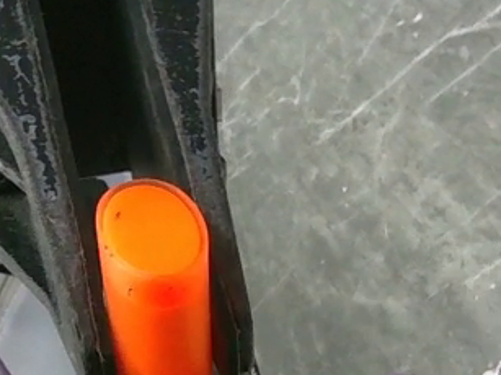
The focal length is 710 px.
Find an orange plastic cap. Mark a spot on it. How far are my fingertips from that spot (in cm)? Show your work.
Where the fingertips would meet: at (171, 372), depth ≈ 14.9 cm
Orange plastic cap: at (149, 222), depth ≈ 9.9 cm
Forward = object depth − fingertip depth = 9.9 − 14.9 = -5.0 cm
Right of the fingertips ≈ -0.1 cm
Down from the fingertips ≈ -2.7 cm
Total distance = √(forward² + right² + down²) = √((-5.0)² + (-0.1)² + (-2.7)²) = 5.7 cm
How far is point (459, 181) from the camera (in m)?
0.345
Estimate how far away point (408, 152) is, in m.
0.379
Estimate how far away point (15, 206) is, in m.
0.160
